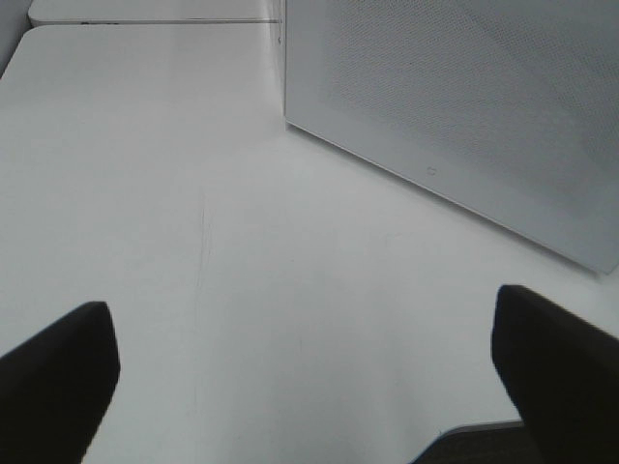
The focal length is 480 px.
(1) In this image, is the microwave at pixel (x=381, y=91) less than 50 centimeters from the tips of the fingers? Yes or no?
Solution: yes
